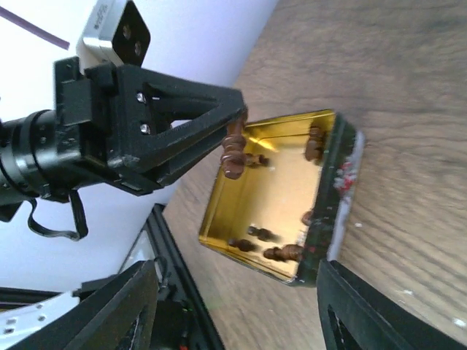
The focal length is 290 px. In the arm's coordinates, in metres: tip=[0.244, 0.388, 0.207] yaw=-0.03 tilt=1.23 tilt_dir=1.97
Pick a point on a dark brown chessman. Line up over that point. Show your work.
Dark brown chessman: at (232, 160)
Where the gripper would land: (443, 324)
Offset right in the picture ~ -0.030 m
Offset up in the picture ~ 0.078 m
Picture right, in the arm's axes = (cos(yaw), sin(yaw)) = (cos(-0.03), sin(-0.03)) = (1.000, -0.030)
Picture up, in the arm's axes = (-sin(yaw), cos(yaw)) = (0.030, 1.000)
Move = offset right * picture right + offset up * picture up = -0.030 * (1.000, -0.030) + 0.078 * (0.030, 1.000) = (-0.028, 0.079) m
Goal = tip + move = (0.244, 0.388) + (-0.028, 0.079) = (0.216, 0.467) m
Length of the move = sqrt((-0.028)**2 + 0.079**2) = 0.084 m
Lined up before moving (within 0.02 m)? 0.084 >= 0.02, so no
